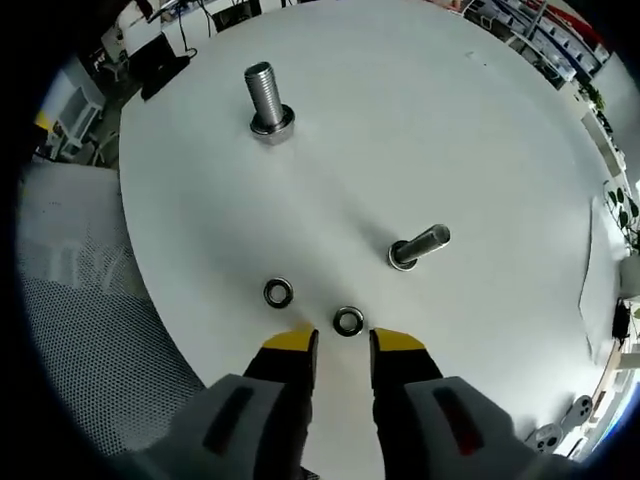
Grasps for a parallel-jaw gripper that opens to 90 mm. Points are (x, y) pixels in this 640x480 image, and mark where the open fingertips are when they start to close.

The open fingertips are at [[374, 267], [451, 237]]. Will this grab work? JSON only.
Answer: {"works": true}

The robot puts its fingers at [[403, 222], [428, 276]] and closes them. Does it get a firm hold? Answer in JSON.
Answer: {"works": true}

